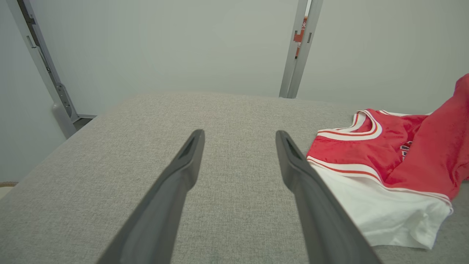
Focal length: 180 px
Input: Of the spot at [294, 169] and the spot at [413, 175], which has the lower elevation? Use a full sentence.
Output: Of the spot at [294, 169] and the spot at [413, 175], the spot at [413, 175] is lower.
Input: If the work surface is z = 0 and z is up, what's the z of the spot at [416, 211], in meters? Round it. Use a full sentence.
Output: Measured up from the work surface, the spot at [416, 211] is at 0.04 meters.
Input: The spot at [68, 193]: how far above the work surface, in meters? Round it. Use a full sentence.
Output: Measured up from the work surface, the spot at [68, 193] is at 0.00 meters.
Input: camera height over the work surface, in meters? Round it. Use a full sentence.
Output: The camera is 0.19 meters above the work surface.
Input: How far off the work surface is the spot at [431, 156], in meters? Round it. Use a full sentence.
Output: Measured up from the work surface, the spot at [431, 156] is at 0.04 meters.
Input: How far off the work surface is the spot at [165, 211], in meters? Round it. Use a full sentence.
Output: The spot at [165, 211] is 0.13 meters above the work surface.
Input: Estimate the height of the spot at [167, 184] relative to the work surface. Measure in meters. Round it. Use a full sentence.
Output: Relative to the work surface, the height of the spot at [167, 184] is 0.13 meters.
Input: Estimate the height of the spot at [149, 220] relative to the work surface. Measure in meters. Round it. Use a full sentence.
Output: Relative to the work surface, the height of the spot at [149, 220] is 0.13 meters.
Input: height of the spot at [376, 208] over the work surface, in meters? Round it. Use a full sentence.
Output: The spot at [376, 208] is 0.03 meters above the work surface.
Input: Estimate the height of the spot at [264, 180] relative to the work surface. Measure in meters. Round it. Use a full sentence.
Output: The spot at [264, 180] is 0.00 meters above the work surface.
